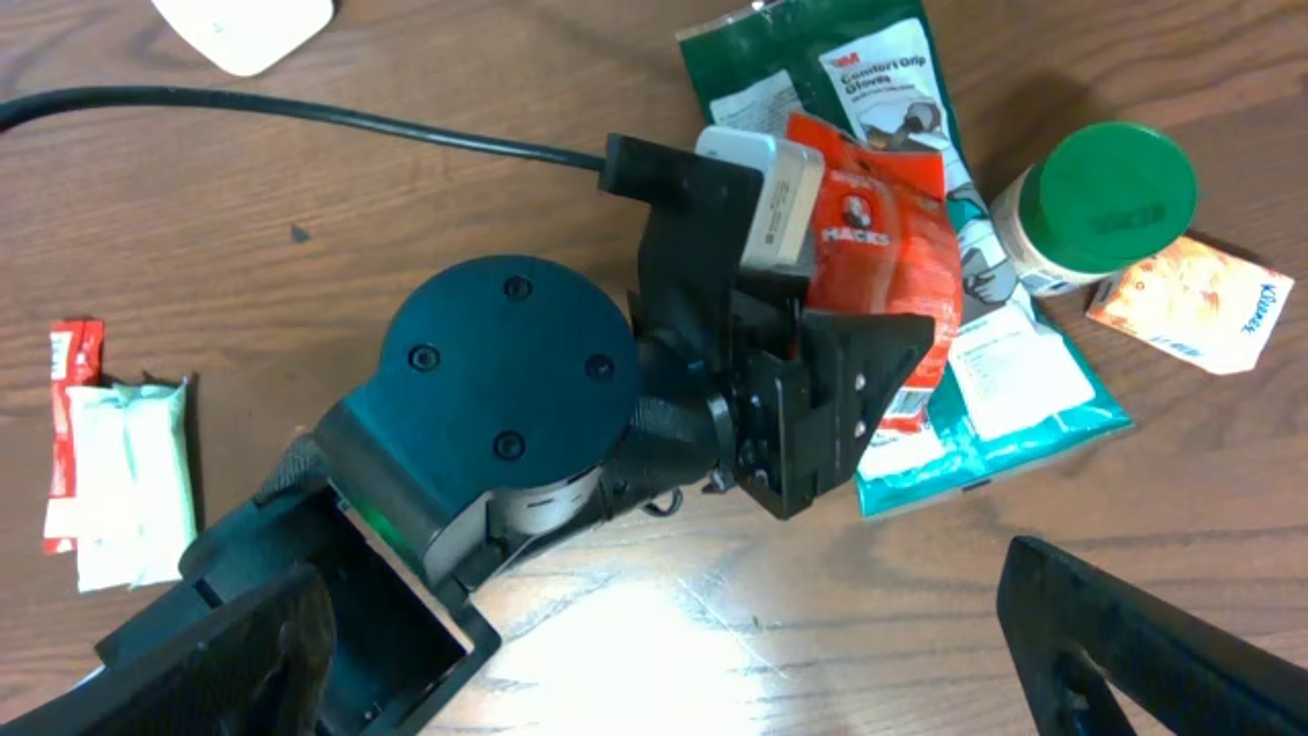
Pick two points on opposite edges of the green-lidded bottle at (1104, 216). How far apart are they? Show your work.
Actual size ≈ 6.3 cm
Edges: (1065, 138), (1128, 264)
Size in pixels = √((1128 - 1065)² + (264 - 138)²) = 141 px
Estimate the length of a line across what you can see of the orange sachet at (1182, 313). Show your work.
Actual size ≈ 5.6 cm
Edges: (1165, 353), (1212, 249)
Size in pixels = √((1212 - 1165)² + (353 - 249)²) = 114 px
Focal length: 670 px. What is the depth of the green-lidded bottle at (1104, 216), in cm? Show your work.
Distance = focal length × actual size / size in pixels = 670 × 6.3 / 141 = 29.9 cm
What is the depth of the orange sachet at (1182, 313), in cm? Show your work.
Distance = focal length × actual size / size in pixels = 670 × 5.6 / 114 = 32.9 cm
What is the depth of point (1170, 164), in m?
0.289
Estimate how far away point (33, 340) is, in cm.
46.8
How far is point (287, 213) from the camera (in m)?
0.448
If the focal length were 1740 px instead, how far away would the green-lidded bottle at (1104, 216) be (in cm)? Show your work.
Distance = focal length × actual size / size in pixels = 1740 × 6.3 / 141 = 77.7 cm
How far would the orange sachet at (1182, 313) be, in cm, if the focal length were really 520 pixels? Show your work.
Distance = focal length × actual size / size in pixels = 520 × 5.6 / 114 = 25.5 cm
